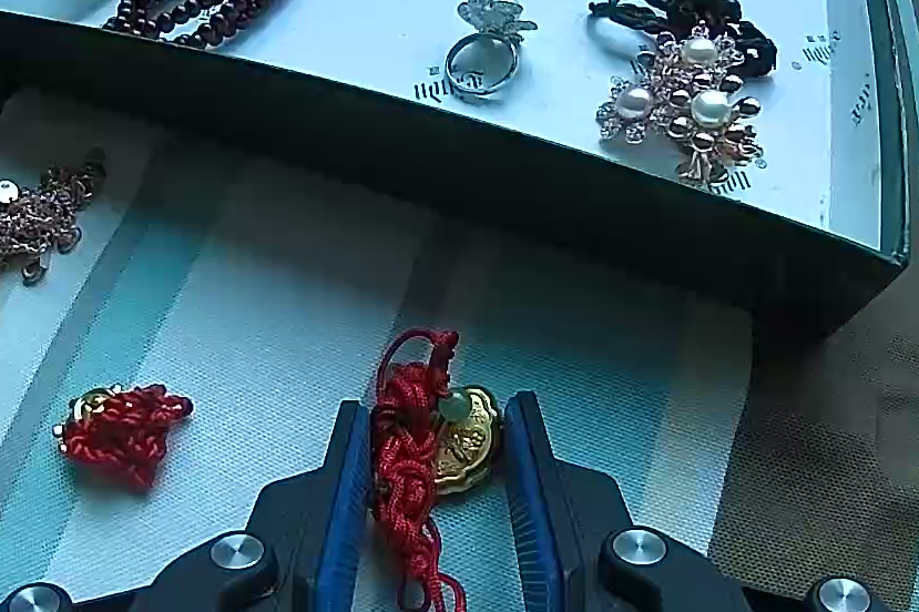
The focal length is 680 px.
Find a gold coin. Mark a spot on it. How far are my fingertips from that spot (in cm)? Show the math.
Where the fingertips would meet: at (444, 439), depth ≈ 12.9 cm
Gold coin: at (463, 442), depth ≈ 12.4 cm
Forward = object depth - fingertip depth = 12.4 - 12.9 = -0.5 cm
Right of the fingertips ≈ 0.4 cm
Down from the fingertips ≈ -0.1 cm
Straight-line distance = sqrt(forward^2 + right^2 + down^2) = sqrt((-0.5)^2 + 0.4^2 + (-0.1)^2) = 0.6 cm
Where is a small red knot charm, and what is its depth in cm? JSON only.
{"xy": [112, 428], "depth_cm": 12.0}
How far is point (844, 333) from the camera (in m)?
0.135
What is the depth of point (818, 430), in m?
0.125
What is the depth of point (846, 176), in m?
0.147
